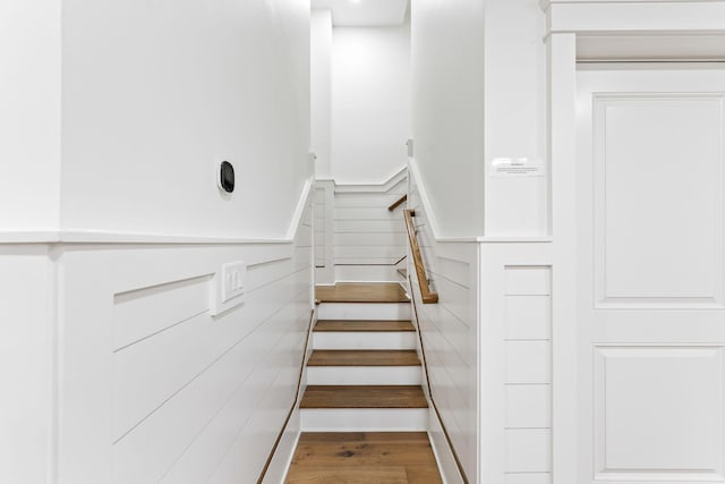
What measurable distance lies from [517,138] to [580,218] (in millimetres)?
394

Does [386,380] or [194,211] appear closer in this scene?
[194,211]

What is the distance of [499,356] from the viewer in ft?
4.56

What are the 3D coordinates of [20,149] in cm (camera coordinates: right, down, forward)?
(-43, -12, 52)

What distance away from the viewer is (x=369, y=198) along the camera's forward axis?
445 cm

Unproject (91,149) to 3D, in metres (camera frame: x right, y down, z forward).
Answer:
(-0.38, -0.13, 0.58)

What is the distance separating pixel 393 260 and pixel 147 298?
382cm

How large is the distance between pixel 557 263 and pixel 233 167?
109 centimetres

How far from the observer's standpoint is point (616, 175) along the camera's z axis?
59.1 inches

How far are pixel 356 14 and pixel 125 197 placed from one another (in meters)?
4.33

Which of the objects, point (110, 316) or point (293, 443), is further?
point (293, 443)

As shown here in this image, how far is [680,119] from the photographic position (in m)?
1.49

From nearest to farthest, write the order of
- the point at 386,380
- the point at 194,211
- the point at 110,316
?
the point at 110,316, the point at 194,211, the point at 386,380

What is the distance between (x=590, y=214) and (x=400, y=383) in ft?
5.28

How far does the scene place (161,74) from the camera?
31.2 inches

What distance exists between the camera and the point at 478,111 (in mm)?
1443

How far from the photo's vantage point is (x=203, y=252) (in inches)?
37.7

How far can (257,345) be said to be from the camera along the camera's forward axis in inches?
57.2

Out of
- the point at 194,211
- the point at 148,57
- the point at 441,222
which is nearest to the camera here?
the point at 148,57

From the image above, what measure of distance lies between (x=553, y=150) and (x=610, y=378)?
855mm

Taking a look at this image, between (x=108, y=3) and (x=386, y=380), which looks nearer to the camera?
(x=108, y=3)

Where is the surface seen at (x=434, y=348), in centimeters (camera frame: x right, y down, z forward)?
(38, 57, 220)

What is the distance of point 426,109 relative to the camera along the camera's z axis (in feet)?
8.25
